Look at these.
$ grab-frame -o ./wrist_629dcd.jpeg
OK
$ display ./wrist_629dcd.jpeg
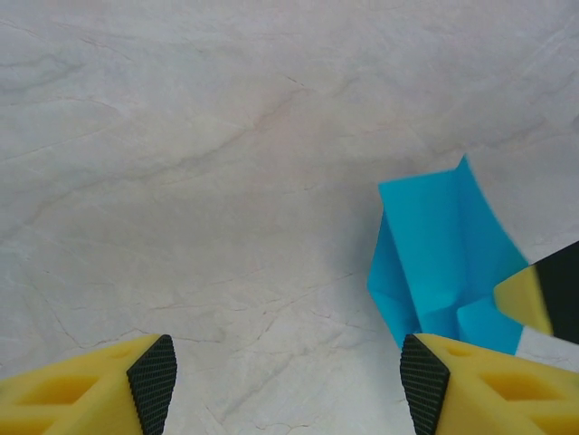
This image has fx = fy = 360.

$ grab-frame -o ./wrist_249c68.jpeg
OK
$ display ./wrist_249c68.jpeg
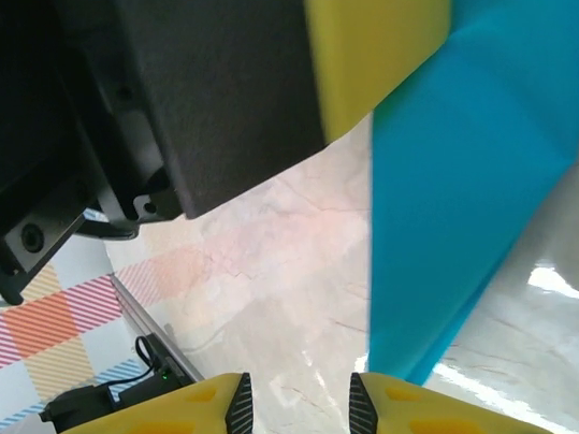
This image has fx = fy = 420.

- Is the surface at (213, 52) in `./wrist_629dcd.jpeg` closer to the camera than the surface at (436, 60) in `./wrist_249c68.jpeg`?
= nope
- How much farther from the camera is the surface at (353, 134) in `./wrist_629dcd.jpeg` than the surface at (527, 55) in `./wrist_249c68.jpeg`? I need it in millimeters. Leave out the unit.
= 251
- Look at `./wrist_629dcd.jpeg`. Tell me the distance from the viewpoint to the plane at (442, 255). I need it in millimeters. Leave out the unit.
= 234
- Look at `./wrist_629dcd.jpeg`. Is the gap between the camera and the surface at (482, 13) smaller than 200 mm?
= nope
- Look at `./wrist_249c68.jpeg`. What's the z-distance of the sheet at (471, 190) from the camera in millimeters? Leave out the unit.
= 100
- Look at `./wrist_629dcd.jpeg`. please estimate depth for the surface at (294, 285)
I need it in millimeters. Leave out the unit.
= 277
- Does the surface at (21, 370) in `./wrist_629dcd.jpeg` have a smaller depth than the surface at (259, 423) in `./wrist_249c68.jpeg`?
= yep
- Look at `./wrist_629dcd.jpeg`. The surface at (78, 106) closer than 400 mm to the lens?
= yep
